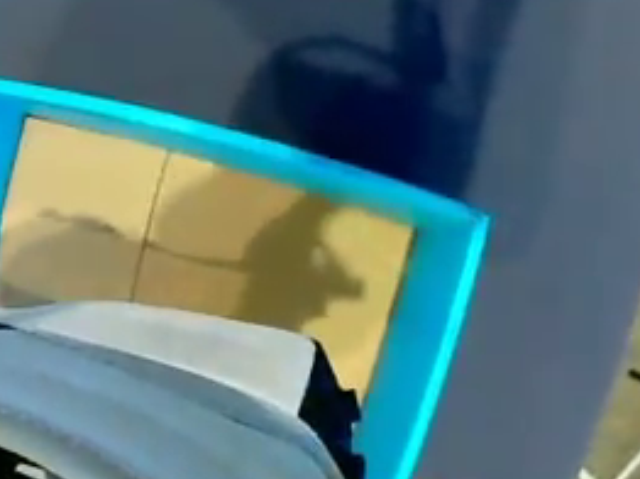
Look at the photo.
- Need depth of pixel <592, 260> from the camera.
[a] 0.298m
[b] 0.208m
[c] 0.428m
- [c] 0.428m
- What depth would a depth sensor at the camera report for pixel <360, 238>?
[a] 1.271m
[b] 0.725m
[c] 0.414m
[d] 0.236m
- [c] 0.414m
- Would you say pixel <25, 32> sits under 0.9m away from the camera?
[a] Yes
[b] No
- [a] Yes
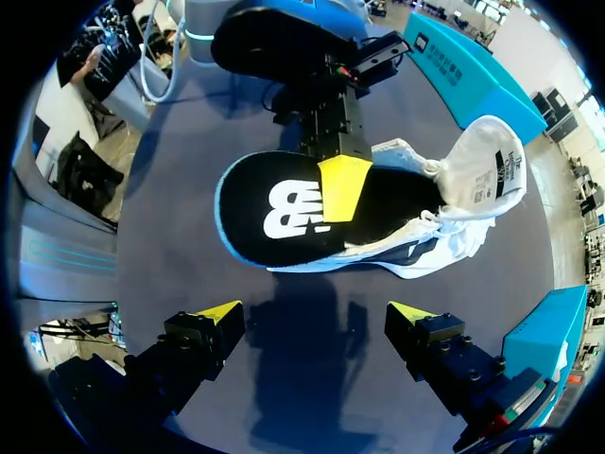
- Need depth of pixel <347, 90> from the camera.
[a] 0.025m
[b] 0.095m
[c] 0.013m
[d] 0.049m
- [b] 0.095m
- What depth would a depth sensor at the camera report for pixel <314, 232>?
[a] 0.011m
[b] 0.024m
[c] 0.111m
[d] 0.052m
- [c] 0.111m
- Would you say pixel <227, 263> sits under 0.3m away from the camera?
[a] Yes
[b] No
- [a] Yes
